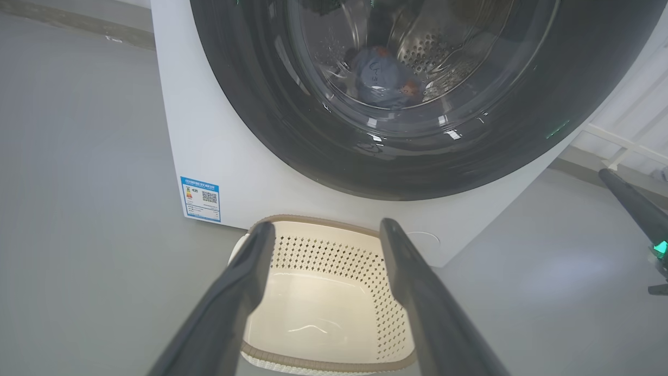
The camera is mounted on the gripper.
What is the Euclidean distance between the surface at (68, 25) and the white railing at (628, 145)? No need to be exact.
88 inches.
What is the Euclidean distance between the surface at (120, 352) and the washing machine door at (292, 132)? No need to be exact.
15 inches.
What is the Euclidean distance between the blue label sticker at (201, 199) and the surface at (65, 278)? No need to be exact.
9 inches.
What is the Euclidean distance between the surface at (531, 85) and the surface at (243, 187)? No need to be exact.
17 inches.
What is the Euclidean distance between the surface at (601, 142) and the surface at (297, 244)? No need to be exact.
62 inches.
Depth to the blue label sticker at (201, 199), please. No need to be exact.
19 inches.
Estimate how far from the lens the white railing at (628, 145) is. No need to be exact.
44 inches.
